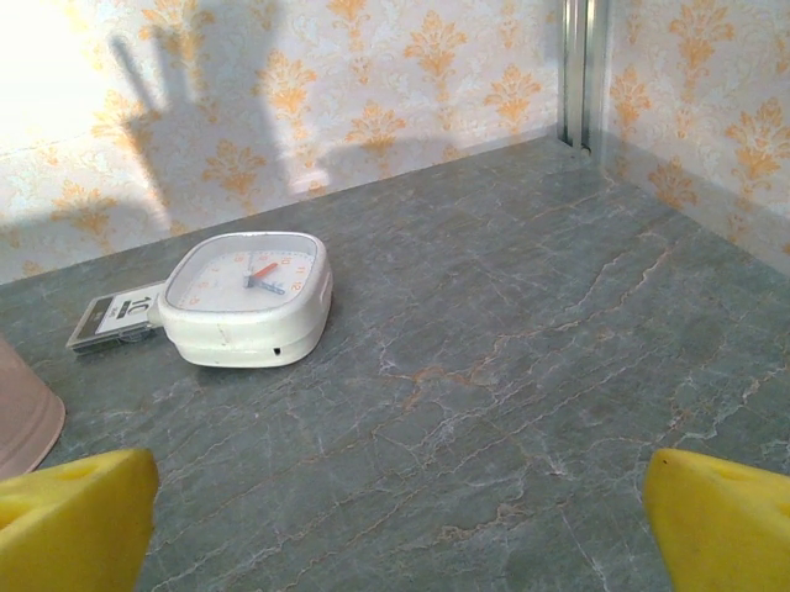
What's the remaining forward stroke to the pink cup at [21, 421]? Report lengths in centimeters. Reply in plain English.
12.2 centimeters ahead.
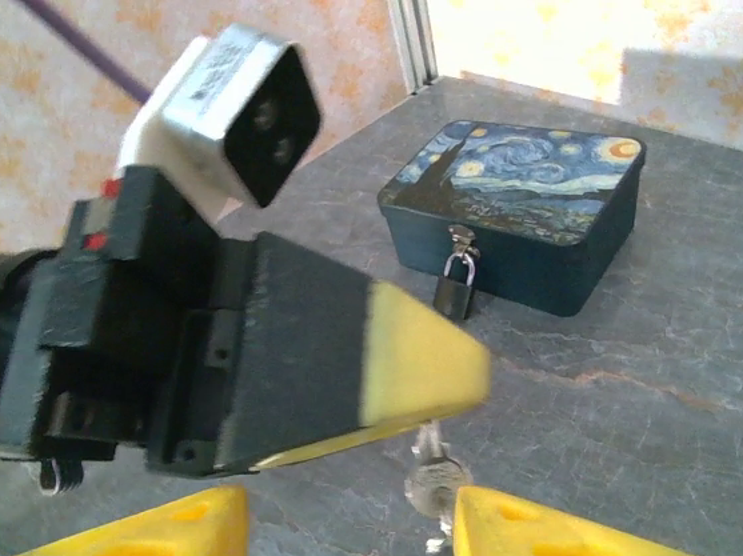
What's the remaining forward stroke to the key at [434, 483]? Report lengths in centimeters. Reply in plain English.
3.4 centimeters ahead.
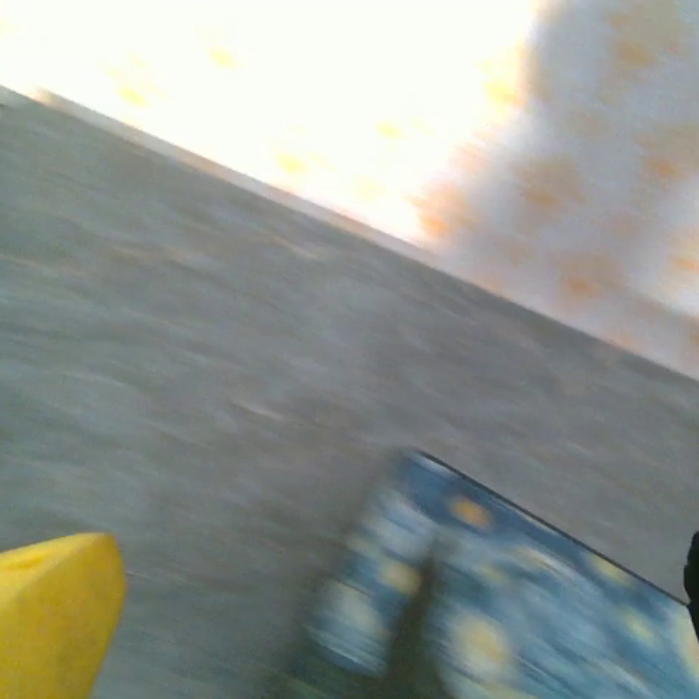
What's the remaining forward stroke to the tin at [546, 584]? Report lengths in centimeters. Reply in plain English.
10.4 centimeters ahead.
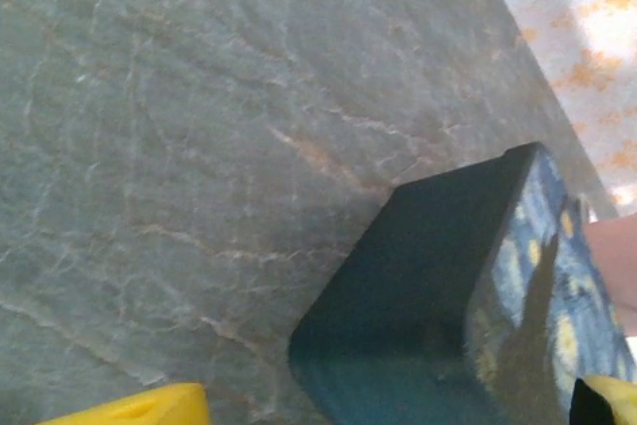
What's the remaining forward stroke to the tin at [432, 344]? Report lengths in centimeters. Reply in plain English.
4.8 centimeters ahead.
